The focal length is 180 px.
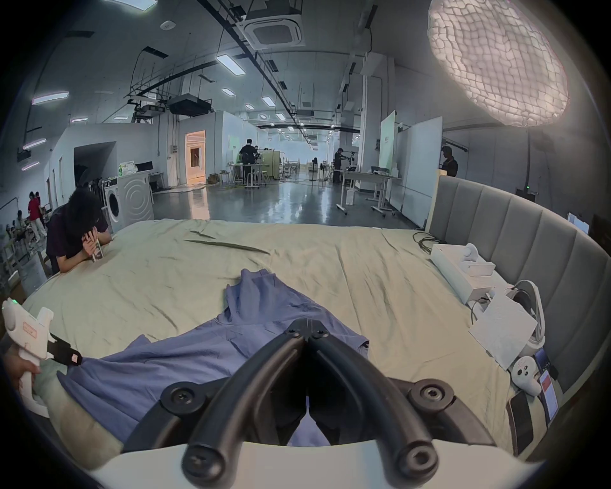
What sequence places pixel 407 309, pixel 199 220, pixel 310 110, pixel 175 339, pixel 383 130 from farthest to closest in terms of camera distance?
pixel 310 110, pixel 383 130, pixel 199 220, pixel 407 309, pixel 175 339

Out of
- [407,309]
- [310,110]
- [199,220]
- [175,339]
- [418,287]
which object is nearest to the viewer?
[175,339]

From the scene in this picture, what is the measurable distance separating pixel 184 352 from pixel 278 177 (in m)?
6.598

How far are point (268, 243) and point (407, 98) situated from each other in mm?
7393

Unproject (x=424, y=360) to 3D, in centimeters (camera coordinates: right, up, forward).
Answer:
(23.2, -22.5, 25.5)

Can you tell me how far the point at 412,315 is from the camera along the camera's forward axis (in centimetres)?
37.0

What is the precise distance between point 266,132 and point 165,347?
7.623 metres

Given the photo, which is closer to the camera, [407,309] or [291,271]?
[407,309]

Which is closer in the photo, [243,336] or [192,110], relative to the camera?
[243,336]

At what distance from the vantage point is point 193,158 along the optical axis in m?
6.076

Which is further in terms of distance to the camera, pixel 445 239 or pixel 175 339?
pixel 445 239

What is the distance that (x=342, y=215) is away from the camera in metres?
2.997

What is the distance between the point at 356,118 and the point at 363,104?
127.0cm

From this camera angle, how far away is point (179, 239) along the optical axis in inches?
26.79

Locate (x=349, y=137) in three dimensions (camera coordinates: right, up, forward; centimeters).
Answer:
(167.7, 407.2, 600.9)

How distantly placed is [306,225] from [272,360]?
0.854 m

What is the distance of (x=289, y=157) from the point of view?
6.410m

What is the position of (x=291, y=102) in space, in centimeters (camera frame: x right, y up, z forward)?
(-57.7, 577.3, 591.6)

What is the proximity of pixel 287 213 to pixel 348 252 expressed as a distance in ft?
7.924

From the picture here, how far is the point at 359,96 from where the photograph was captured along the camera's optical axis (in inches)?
194.85

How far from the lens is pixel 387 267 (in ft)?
1.863

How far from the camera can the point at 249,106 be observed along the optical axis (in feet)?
18.925

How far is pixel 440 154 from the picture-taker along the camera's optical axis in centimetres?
182.8
